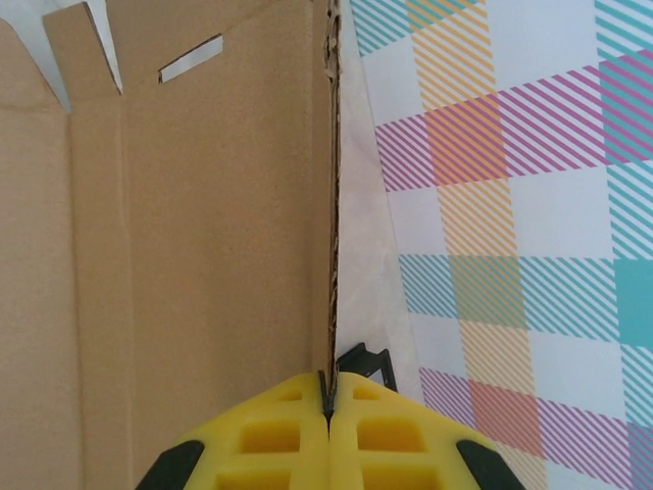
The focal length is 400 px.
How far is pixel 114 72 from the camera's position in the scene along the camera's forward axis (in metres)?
0.222

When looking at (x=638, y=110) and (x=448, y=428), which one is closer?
(x=448, y=428)

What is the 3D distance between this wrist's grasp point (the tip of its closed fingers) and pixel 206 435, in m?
0.035

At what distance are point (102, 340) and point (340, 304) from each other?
0.976ft

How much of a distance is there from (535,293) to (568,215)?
94 millimetres

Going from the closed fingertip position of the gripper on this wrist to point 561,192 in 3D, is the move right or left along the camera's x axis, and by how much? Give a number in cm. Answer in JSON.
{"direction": "right", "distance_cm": 23.3}

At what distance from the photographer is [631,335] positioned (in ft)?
1.254

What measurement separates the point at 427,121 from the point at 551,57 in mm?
140

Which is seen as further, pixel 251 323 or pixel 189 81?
pixel 189 81

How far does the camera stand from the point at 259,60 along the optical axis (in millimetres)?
135

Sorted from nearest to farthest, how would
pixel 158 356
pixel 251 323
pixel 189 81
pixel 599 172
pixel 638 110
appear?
pixel 251 323 < pixel 189 81 < pixel 158 356 < pixel 638 110 < pixel 599 172

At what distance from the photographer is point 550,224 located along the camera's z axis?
0.404m

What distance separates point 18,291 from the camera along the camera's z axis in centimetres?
22.1

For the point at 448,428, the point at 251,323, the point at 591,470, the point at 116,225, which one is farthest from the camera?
the point at 591,470

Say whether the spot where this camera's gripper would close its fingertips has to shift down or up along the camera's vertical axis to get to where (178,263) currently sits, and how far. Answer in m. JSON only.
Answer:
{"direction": "up", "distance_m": 0.027}

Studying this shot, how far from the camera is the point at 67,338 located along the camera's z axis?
0.238 m

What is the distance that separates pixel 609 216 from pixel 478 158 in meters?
0.137

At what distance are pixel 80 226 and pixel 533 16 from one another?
0.410 metres

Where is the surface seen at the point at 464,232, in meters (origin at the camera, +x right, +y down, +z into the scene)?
(0.170, -0.017, 0.475)

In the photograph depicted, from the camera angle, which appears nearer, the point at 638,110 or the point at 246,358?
the point at 246,358

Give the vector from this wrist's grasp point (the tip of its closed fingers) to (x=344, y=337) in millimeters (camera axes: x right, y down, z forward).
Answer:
(26, 77, 402)

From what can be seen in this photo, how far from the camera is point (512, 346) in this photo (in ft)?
1.558

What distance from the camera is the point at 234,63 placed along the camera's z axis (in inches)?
5.73

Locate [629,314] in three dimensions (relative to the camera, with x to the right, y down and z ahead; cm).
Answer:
(29.3, 6.5, 37.8)

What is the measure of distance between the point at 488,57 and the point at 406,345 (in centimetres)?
37.8

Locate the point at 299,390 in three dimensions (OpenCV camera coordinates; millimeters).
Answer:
(-5, 29, 82)

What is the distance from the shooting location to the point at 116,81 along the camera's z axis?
0.727 ft
